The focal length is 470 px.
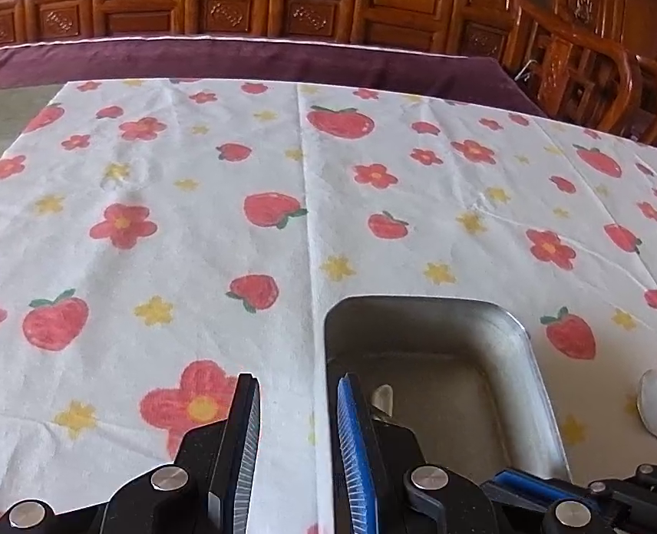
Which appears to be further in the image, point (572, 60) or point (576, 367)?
point (572, 60)

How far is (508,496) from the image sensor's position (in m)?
0.174

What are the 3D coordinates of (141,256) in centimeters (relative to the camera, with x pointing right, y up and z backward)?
(-14.2, 0.8, -34.0)

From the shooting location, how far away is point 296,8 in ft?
3.631

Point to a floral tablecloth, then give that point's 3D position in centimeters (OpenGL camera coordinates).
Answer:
(163, 225), at (-13.4, 3.4, -37.0)

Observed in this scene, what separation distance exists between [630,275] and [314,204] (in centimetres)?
32.7

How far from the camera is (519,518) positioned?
7.5 centimetres

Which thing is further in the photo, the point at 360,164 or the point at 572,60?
the point at 572,60

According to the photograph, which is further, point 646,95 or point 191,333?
point 646,95

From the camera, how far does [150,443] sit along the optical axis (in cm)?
23.8

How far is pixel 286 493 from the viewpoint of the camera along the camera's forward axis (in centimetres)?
23.0

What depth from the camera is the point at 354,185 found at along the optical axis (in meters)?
0.446

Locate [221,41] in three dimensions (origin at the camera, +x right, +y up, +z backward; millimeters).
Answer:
(-258, 560, -1052)

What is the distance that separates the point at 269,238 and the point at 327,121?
0.740 ft

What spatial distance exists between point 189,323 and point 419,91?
0.796m

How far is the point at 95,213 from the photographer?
368 millimetres

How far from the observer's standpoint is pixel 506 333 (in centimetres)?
27.5

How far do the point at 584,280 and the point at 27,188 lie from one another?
0.535 meters
